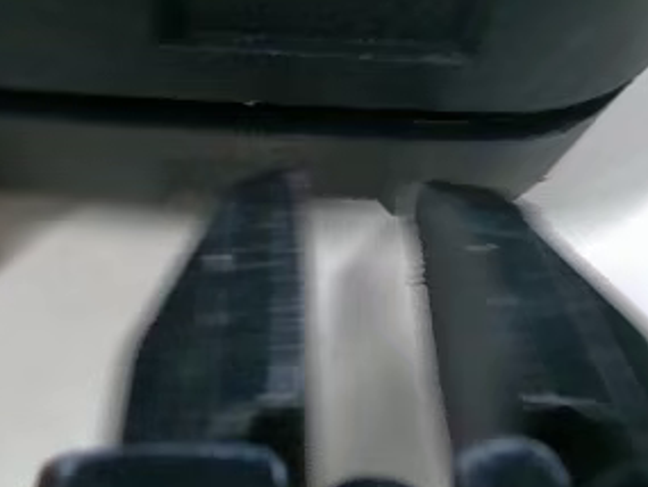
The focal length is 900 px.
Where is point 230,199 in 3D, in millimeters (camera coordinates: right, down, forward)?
(-11, -5, 108)

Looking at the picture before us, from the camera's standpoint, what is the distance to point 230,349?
73 mm

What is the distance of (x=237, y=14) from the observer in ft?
0.309

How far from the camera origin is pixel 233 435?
6.6cm

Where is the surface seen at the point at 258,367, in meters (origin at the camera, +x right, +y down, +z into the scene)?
(-0.005, 0.010, 0.071)

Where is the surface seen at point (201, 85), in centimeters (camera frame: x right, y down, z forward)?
(-1.4, -1.8, 10.2)

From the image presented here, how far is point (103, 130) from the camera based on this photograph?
0.361ft

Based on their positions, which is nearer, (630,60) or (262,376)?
(262,376)

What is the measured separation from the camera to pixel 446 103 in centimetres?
10.5

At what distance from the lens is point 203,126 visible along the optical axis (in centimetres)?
10.9

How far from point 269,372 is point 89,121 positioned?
0.052m

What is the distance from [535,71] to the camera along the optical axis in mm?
102

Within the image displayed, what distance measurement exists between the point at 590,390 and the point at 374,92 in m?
0.046

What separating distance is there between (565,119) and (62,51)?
6.1 cm

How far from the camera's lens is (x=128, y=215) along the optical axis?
5.15 inches

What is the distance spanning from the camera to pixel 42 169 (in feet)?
0.401

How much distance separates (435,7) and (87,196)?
0.061 metres

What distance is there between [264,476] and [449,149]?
0.206 feet
